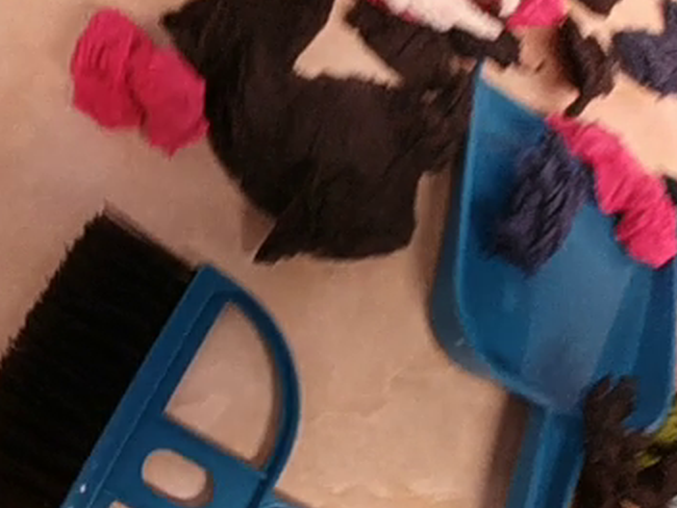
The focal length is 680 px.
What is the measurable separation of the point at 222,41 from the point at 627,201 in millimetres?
168

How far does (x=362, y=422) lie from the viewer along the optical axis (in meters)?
0.201

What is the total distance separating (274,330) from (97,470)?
0.063 m

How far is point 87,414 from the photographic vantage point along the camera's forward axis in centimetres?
16.2

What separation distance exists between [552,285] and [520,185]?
0.139ft

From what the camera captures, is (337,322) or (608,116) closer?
(337,322)

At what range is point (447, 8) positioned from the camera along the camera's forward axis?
0.215 metres

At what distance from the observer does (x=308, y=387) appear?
0.641 ft

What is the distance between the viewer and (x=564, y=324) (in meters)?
0.243

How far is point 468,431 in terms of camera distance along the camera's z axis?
218 millimetres

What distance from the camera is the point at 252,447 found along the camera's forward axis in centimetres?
18.5

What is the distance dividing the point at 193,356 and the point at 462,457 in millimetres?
97

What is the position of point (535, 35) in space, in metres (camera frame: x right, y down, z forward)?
(0.082, -0.093, 0.269)

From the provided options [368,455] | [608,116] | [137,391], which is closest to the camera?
[137,391]

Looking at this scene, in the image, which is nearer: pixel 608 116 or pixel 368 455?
pixel 368 455

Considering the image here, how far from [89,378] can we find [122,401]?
0.011m

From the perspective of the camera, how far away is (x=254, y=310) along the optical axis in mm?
190

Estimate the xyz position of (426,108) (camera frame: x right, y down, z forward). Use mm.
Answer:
(29, -49, 224)

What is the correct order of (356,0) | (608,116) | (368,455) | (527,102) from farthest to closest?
(608,116) → (527,102) → (356,0) → (368,455)

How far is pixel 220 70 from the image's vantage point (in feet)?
0.622

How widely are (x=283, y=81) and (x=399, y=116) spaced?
41mm

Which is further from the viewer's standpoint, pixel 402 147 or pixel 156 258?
pixel 402 147

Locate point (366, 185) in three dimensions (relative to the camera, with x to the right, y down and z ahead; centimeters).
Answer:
(0.9, -2.1, 21.1)
